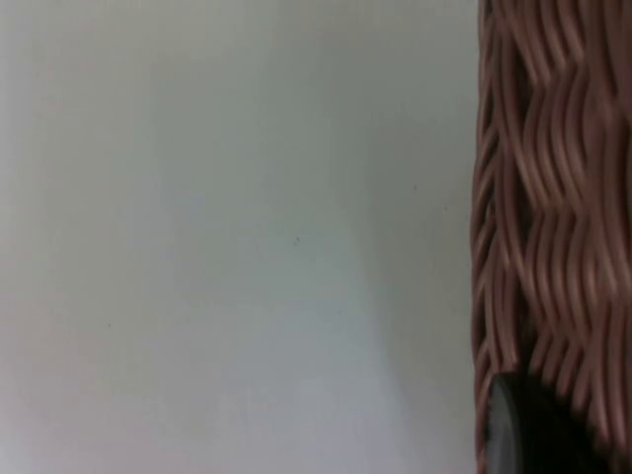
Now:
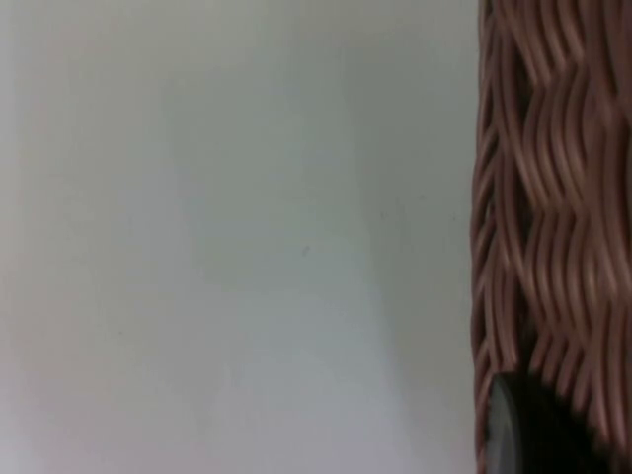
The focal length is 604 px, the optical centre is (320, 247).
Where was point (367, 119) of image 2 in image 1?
[359, 109]
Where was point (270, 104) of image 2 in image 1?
[260, 93]
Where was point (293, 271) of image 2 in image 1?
[284, 262]
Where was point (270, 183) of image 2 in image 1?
[260, 173]
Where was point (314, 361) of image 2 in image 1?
[305, 353]
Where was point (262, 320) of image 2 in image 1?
[253, 311]
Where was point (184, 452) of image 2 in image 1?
[174, 444]
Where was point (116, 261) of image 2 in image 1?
[104, 252]
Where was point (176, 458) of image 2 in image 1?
[166, 450]
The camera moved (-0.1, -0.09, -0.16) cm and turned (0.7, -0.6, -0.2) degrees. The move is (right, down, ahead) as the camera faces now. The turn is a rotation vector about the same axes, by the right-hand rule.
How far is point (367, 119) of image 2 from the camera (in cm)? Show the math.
In image 1: (359, 109)
Lens distortion: small
Corrected for the turn = (359, 109) rotated by (-0.7, 0.6, 0.2) degrees = (366, 117)
Parallax in y = 117 - 119 = -2 px, too small to triangulate
Depth ~ 27.1 cm
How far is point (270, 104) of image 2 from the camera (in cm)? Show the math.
In image 1: (260, 93)
Lens distortion: small
Corrected for the turn = (260, 93) rotated by (-0.7, 0.6, 0.2) degrees = (267, 101)
Parallax in x = 267 - 270 = -3 px, too small to triangulate
Depth ~ 25.3 cm
